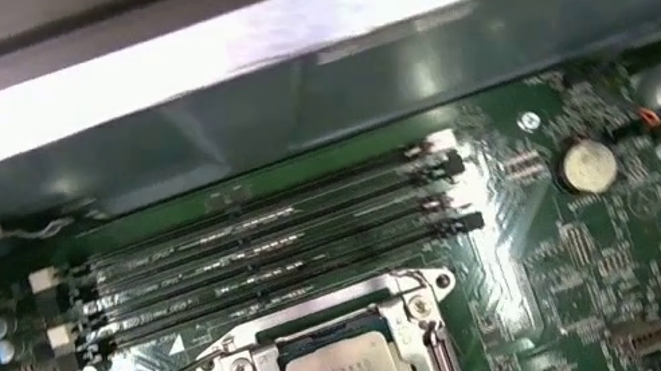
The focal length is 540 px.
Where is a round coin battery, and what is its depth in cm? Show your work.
Pixel: (589, 167)
Edge pixels: (565, 156), (614, 181)
Apparent size = sqrt((614 - 565)^2 + (181 - 156)^2) = 55 px
Actual size: about 2.1 cm
Distance = focal length * actual size / apparent size = 540 * 2.1 / 55 = 20.6 cm
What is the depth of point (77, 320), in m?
0.187
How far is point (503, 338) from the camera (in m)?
0.202
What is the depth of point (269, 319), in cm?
20.0
